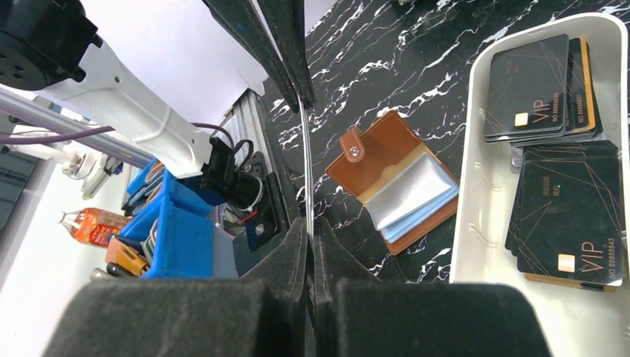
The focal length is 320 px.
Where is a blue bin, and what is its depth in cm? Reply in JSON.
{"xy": [182, 253], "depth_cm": 55.6}
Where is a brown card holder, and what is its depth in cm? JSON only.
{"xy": [381, 149], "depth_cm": 37.0}
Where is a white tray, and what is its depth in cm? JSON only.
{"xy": [582, 316], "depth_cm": 23.7}
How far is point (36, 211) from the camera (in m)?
2.15
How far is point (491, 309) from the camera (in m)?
0.03
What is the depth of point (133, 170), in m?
1.17
